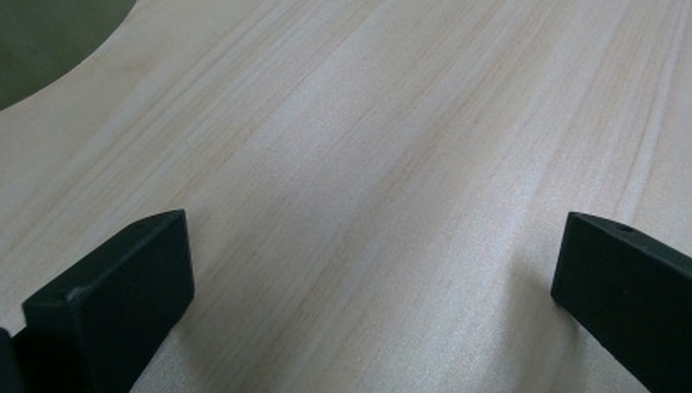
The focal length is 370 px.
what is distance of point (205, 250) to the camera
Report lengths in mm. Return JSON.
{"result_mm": 100}

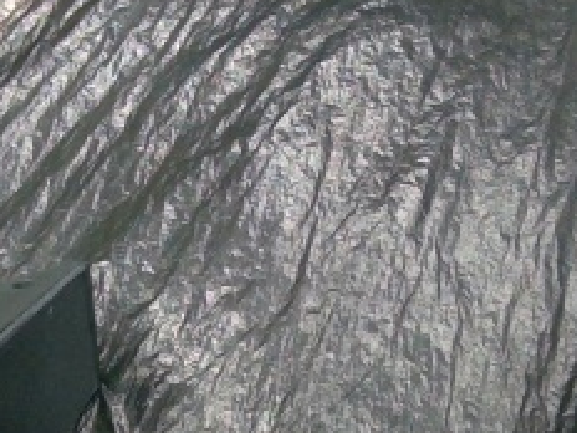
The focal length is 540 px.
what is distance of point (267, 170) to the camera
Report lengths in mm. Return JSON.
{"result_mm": 113}

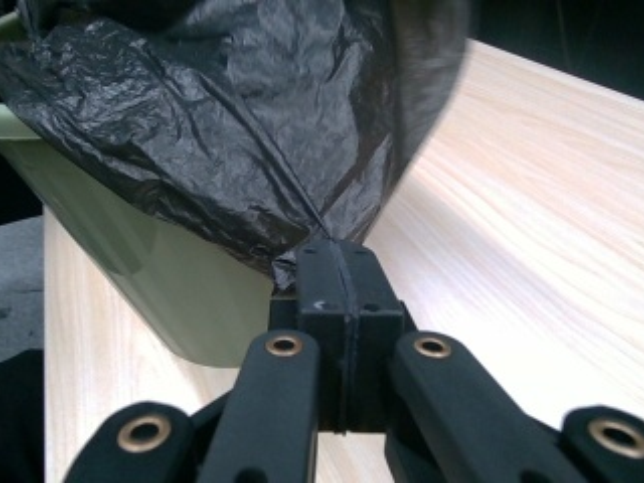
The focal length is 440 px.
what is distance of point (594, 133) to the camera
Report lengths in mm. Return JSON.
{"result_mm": 432}

